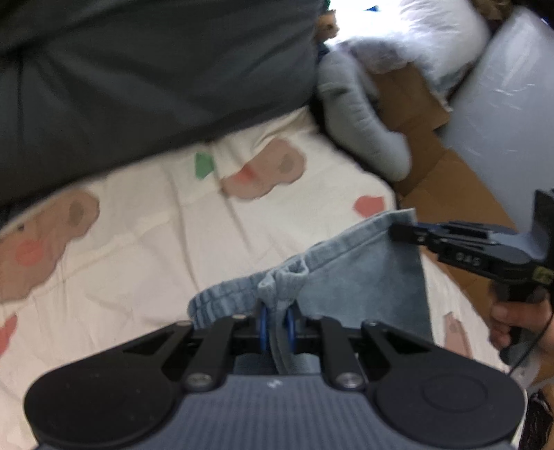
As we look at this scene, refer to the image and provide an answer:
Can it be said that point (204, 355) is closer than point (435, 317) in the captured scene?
Yes

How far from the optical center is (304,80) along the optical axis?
1.200ft

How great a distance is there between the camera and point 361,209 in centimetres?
38.2

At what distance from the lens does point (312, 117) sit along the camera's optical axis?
0.446 meters

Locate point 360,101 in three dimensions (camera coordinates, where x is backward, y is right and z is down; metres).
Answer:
(-0.374, 0.149, -0.237)

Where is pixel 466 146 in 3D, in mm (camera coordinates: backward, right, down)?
(-435, 446, -214)

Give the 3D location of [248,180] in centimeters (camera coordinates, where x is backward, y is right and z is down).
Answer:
(-35.4, -3.7, -8.3)

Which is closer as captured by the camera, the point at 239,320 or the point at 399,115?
the point at 239,320

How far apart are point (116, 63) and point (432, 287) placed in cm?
59.2

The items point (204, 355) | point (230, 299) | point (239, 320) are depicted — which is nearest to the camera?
point (204, 355)

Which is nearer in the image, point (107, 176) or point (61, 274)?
point (61, 274)

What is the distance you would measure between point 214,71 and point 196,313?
0.284 metres

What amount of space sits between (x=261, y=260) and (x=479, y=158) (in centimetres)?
54.6

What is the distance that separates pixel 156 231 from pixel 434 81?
0.583 m

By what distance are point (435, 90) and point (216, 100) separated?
459mm

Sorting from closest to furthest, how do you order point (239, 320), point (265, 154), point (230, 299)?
point (239, 320), point (230, 299), point (265, 154)

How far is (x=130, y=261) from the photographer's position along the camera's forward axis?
225mm

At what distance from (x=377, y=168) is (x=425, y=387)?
457 mm

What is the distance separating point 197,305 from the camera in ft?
0.590

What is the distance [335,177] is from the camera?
39.0 centimetres

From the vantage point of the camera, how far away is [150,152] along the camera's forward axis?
0.993 ft

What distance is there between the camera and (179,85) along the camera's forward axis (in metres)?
0.253

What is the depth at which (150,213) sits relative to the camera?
0.872 feet
